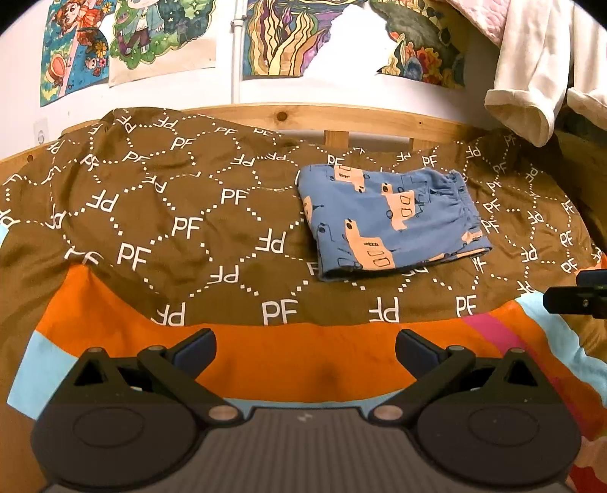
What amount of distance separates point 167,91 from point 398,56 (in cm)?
52.3

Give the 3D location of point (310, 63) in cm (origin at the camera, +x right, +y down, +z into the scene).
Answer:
(0.9, -42.8, 49.2)

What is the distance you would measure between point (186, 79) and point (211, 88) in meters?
0.063

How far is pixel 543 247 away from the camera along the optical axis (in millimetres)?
311

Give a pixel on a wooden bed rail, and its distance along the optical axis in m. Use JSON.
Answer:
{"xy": [342, 121], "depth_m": 0.505}

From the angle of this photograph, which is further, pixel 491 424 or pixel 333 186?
pixel 333 186

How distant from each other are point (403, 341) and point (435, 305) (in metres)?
0.165

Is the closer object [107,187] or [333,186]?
[107,187]

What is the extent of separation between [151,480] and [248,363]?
0.186m

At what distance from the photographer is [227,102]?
51.3 cm

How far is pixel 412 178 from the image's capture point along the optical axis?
1.156 ft

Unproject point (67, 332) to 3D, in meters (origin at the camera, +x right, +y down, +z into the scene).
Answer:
(-0.179, 0.052, 0.151)

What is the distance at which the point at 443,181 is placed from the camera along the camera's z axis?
33.9cm

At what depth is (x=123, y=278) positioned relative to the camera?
0.213 meters

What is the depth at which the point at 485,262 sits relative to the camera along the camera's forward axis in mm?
314

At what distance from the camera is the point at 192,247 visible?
0.283m

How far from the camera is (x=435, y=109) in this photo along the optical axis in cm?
56.1

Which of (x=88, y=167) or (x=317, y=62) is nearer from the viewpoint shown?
(x=88, y=167)
